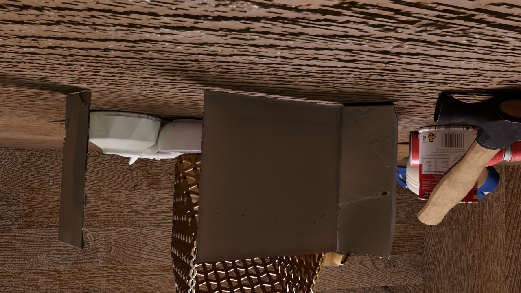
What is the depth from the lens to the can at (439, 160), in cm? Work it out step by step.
Edges: (460, 125), (460, 202)
Physical span across the view ≈ 12.4 cm
Apparent span = 202 − 125 = 77 px
Focal length ≈ 370 px
Depth = focal length × physical span / apparent span = 370 × 12.4 / 77 = 59.6 cm
